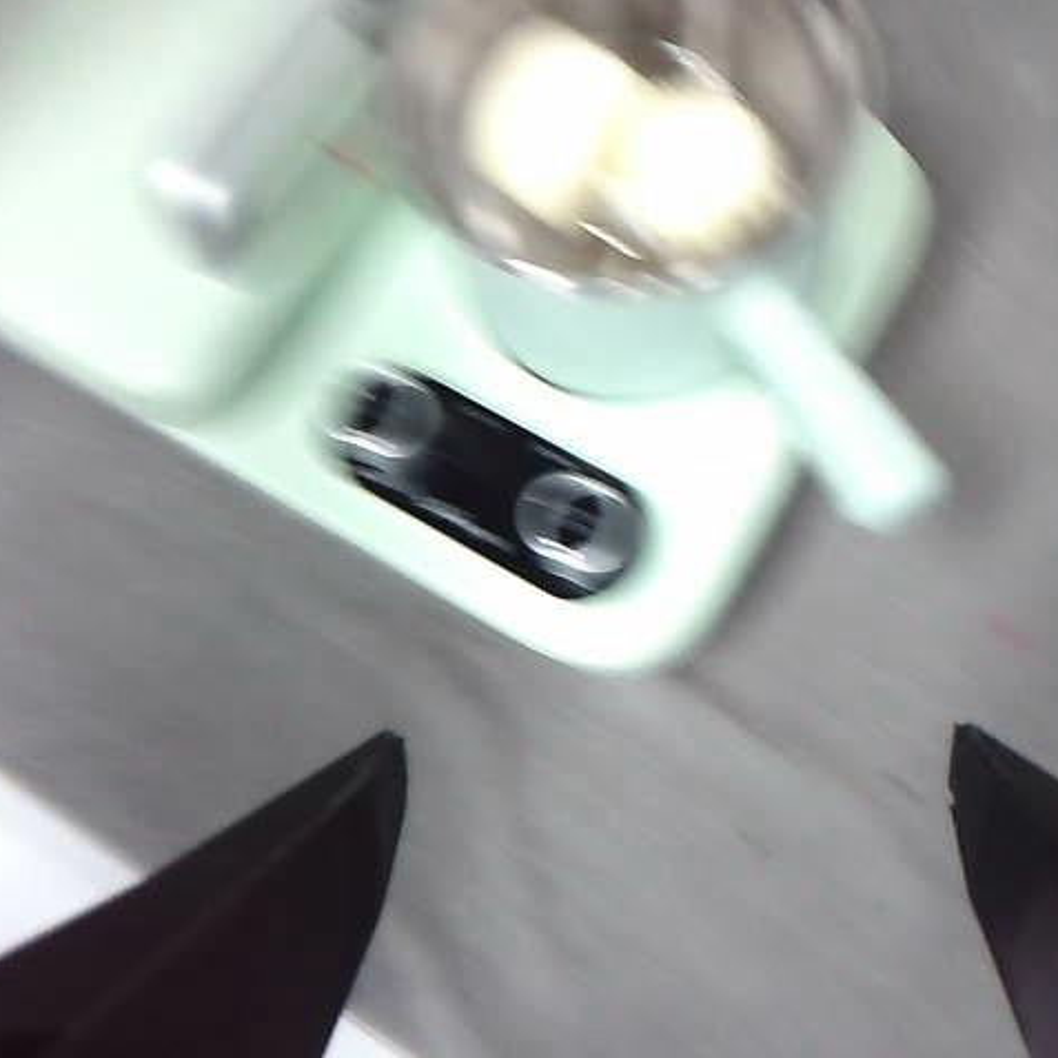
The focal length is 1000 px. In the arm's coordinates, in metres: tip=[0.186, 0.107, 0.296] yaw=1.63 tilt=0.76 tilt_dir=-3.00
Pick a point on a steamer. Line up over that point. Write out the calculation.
Steamer: at (617, 304)
Going straight down, the gripper lands at: (726, 878)
Offset right in the image ≈ -0.030 m
Offset up in the image ≈ 0.159 m
Image right, in the arm's axes = (cos(yaw), sin(yaw)) = (cos(1.63), sin(1.63)) = (-0.059, 0.998)
Image up, in the arm's axes = (-sin(yaw), cos(yaw)) = (-0.998, -0.059)
Move = offset right · image right + offset up · image up = -0.030 · (-0.059, 0.998) + 0.159 · (-0.998, -0.059) = (-0.157, -0.039) m
New position = tip + move = (0.186, 0.107) + (-0.157, -0.039) = (0.029, 0.068) m
Distance to move = √((-0.157)² + (-0.039)²) = 0.162 m
Lined up before moving (within 0.02 m)? 0.162 ≥ 0.02, so no
